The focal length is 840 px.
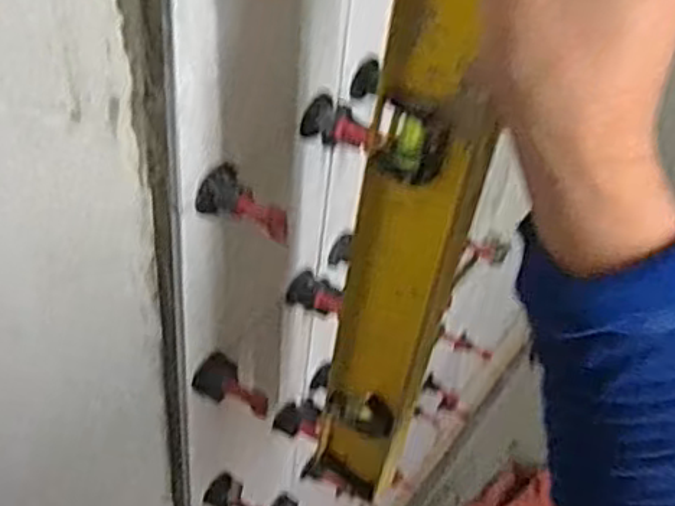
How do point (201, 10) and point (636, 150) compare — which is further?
point (201, 10)

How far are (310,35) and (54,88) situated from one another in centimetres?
16.9

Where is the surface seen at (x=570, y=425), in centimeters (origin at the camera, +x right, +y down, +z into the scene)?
(8.9, 6.7, 33.1)

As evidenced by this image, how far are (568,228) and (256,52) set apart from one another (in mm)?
213

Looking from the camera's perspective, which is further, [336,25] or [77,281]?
[336,25]

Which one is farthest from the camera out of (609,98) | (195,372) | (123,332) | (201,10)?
(195,372)

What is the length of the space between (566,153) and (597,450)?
11.2 cm

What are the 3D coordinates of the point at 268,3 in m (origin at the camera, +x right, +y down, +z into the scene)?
(-0.035, -0.126, 0.424)

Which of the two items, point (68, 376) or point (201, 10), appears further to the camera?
point (68, 376)

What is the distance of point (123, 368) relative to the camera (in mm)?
505

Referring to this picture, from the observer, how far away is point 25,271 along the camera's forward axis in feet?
1.27

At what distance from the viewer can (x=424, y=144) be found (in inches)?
14.83

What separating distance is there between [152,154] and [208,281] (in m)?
0.10

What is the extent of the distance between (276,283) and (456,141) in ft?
0.81

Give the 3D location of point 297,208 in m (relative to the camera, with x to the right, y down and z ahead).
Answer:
(-0.027, -0.030, 0.560)

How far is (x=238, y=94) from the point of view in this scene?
17.35 inches

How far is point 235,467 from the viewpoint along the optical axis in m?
0.67

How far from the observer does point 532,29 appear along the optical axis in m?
0.27

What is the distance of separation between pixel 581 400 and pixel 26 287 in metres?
0.25

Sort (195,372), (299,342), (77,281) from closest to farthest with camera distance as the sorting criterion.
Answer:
(77,281)
(195,372)
(299,342)

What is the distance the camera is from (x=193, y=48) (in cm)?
38.7

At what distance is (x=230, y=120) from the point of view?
446mm

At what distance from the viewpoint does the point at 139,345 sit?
0.51 meters
